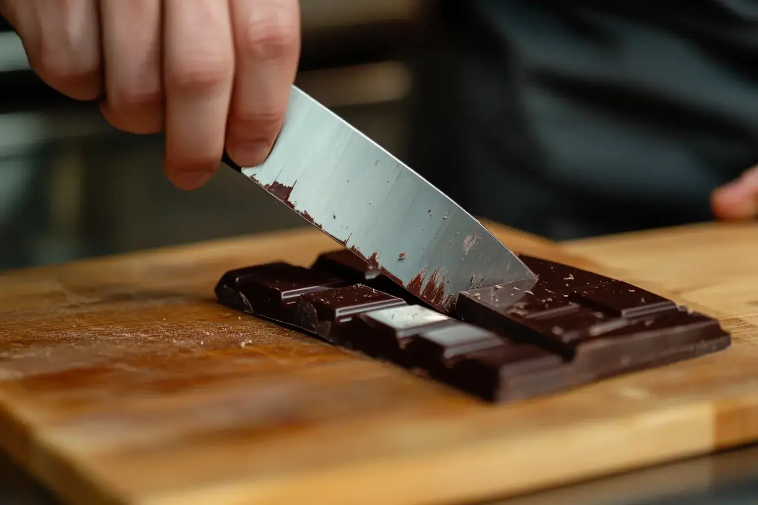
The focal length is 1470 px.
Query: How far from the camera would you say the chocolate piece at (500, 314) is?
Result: 42.0 cm.
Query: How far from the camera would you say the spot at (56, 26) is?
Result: 42.1 cm.
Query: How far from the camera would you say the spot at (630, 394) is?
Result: 39.4 cm.
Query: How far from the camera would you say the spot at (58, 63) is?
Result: 42.6 cm.
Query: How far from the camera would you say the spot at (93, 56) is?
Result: 42.4 cm.
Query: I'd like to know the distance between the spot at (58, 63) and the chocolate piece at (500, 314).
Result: 14.6 cm.
